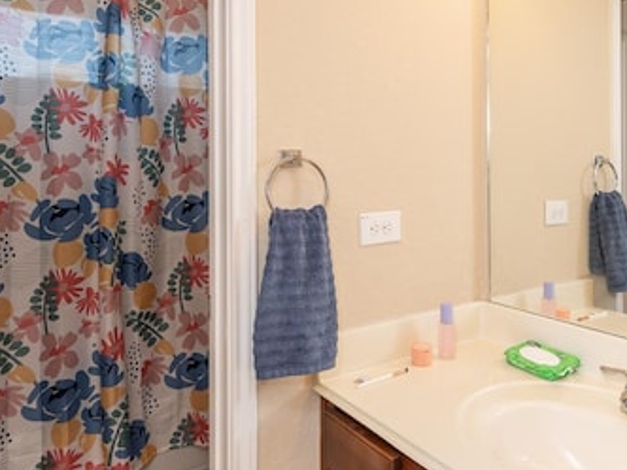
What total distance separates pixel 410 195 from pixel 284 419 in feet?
2.04

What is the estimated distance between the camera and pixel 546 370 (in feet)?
3.73

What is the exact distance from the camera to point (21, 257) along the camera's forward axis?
203cm

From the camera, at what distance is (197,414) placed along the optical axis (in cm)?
235

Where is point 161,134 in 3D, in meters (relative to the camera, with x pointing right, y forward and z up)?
(-0.61, 2.18, 0.43)

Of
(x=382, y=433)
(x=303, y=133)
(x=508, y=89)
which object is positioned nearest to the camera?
(x=382, y=433)

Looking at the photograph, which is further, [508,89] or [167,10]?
[167,10]

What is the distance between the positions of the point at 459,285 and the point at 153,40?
1.59 meters

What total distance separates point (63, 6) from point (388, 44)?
1.39 meters

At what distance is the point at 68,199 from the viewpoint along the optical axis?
207 cm

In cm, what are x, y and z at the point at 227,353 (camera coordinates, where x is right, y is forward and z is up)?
(-18, 115, -25)

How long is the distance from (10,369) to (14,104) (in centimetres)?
96

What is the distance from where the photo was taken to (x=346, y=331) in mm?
1243

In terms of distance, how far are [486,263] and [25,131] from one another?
5.59 feet

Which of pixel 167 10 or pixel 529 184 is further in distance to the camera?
pixel 167 10

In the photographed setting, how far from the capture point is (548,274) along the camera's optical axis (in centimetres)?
133

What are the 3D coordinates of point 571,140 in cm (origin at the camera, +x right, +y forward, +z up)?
(71, 127, 26)

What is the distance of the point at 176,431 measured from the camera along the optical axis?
232 centimetres

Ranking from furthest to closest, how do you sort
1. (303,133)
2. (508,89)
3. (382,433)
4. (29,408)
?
(29,408)
(508,89)
(303,133)
(382,433)

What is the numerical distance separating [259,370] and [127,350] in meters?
1.28

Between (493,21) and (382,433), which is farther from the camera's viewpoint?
(493,21)

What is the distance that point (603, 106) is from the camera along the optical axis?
3.89 ft

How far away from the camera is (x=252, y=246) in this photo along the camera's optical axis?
1.14m
